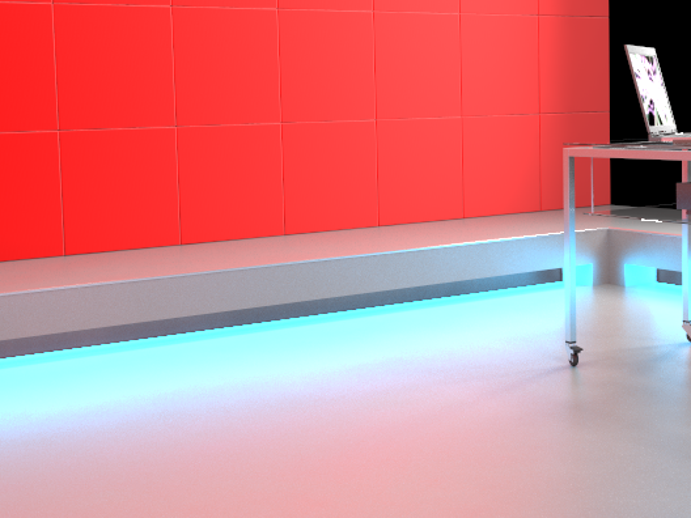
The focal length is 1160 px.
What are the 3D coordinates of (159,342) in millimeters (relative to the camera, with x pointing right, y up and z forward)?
(-662, -293, 4156)

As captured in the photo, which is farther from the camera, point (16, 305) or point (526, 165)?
point (526, 165)

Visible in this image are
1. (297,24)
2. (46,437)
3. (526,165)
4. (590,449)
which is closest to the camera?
(590,449)

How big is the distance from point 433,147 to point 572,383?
2366mm

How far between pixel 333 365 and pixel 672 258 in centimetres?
182

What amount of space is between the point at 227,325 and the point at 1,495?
188 centimetres

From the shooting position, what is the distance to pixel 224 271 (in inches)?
163

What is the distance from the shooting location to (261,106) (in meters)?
5.05

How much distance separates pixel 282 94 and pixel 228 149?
0.36 metres

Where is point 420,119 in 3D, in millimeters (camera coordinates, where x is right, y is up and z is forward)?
(359, 665, 5499)

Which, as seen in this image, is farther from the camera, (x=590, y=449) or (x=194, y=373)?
(x=194, y=373)

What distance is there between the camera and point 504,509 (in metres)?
2.37

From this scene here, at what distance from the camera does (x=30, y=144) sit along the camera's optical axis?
4538 mm

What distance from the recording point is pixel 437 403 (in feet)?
10.5

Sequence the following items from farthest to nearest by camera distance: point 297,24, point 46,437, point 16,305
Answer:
point 297,24 > point 16,305 > point 46,437

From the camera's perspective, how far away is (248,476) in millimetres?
2631

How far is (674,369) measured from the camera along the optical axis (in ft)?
11.5

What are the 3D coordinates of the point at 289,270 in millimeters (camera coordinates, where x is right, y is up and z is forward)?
(-204, -40, 4284)

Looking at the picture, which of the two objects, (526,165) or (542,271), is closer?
(542,271)

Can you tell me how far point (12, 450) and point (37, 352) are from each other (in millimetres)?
1170

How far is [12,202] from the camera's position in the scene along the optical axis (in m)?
4.52

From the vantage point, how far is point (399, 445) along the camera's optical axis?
2.83 meters

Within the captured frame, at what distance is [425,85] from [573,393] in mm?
2538
